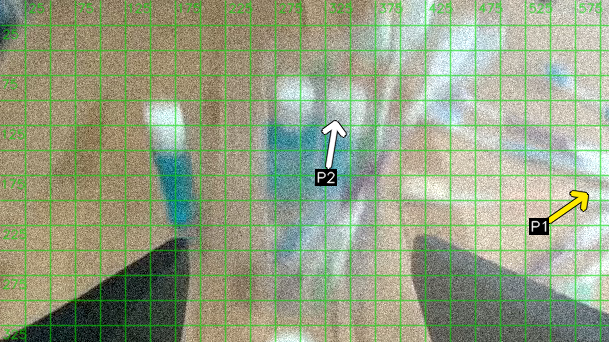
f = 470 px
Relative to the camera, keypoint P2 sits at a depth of 26.4 centimetres.
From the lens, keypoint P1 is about 35.0 centimetres away.
